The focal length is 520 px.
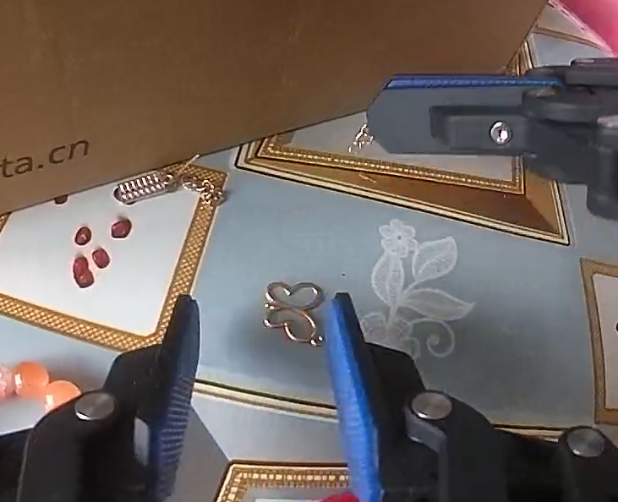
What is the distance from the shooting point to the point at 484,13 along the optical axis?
184 millimetres

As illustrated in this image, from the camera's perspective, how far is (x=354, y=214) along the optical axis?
0.175 m

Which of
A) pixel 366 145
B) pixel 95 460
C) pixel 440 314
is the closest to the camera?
pixel 95 460

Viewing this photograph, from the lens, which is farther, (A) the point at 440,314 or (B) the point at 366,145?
(B) the point at 366,145

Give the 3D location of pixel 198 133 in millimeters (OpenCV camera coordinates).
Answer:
(-35, -37, 160)

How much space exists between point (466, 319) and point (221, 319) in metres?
0.078

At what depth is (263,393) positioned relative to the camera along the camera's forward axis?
0.450 ft

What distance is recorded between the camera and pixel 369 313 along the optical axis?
15.7 cm

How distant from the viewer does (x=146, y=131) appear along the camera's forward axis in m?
0.146

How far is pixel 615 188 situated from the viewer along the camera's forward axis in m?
0.081

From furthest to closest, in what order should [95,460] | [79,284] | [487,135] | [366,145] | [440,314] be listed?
1. [366,145]
2. [440,314]
3. [79,284]
4. [487,135]
5. [95,460]

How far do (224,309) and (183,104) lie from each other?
61 mm

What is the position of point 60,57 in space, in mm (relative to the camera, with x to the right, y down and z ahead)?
(-58, -45, 105)

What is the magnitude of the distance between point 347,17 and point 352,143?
2.16 inches

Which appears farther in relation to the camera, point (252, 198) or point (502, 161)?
point (502, 161)

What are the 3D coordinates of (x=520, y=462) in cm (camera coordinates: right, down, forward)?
(3.2, 3.3, 7.0)

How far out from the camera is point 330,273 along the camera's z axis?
0.529 feet

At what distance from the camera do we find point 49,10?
9.3 centimetres

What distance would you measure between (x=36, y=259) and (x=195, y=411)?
0.064 m

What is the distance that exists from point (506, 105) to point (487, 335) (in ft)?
0.256

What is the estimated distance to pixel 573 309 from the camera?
17.6cm

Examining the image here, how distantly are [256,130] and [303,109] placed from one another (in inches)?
0.73
